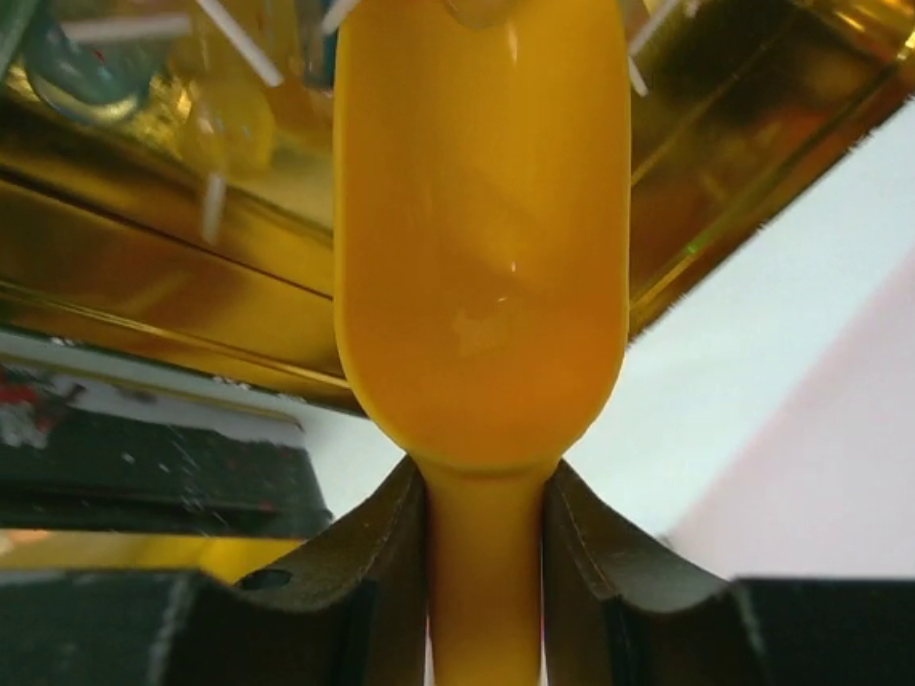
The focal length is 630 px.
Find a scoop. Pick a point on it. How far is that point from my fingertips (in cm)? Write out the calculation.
Where the fingertips would meet: pixel (480, 451), depth ~ 14.9 cm
Scoop: pixel (480, 138), depth ~ 10.8 cm
Ahead = object depth - fingertip depth = 10.8 - 14.9 = -4.1 cm
Right of the fingertips ~ 0.0 cm
Down from the fingertips ~ -5.8 cm
Distance = sqrt(ahead**2 + right**2 + down**2) = sqrt((-4.1)**2 + 0.0**2 + (-5.8)**2) = 7.1 cm
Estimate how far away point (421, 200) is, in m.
0.110
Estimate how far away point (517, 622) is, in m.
0.117
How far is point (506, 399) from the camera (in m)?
0.114
